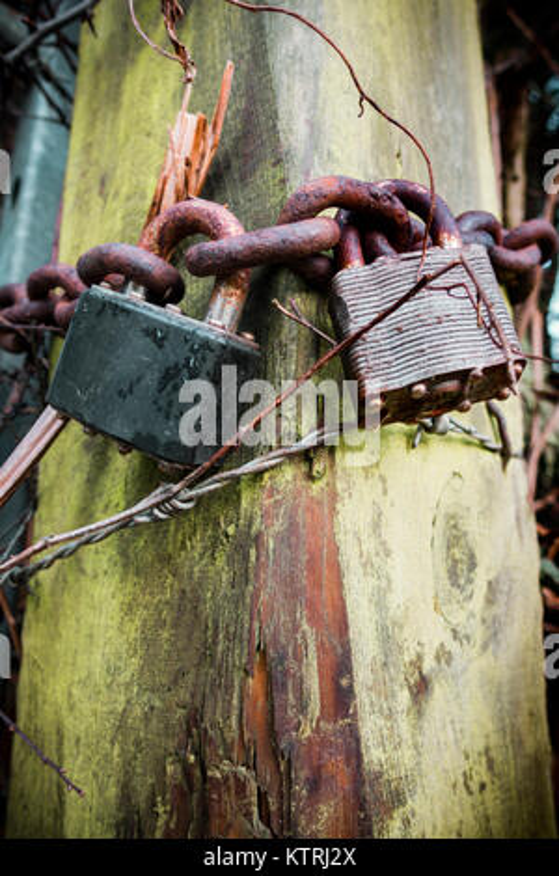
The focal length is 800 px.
For the log: distance between the padlock shackle at (213, 230) and point (159, 321), in mm? Answer in a sentence.

The real-world distance between the padlock shackle at (213, 230) and point (159, 321) is approximately 29 mm.

From the camera's point of view, how much farther is point (487, 578) than point (159, 321), in mm? Answer in a sentence.

The depth offset of point (487, 578) relative to point (159, 321) is 46 mm.

camera to point (401, 383) distance pls
I need it in mm. Answer in a sentence.

The distance from the camera to point (401, 383) comes out to 184 mm.

From where this photo was taken, how far away is the padlock shackle at (213, 230), in mm? Answer in a sentence.

The estimated depth of the padlock shackle at (213, 230) from the camera is 201 mm.

the depth at point (297, 118), in mm? Answer in a sentence.

The camera is separated from point (297, 118) by 224 mm.

Now find how far point (487, 578) is from point (401, 383). I need it in mm. Answer in a sentence.

In the real scene, point (401, 383) and point (487, 578) are separated by 84 mm, point to point.

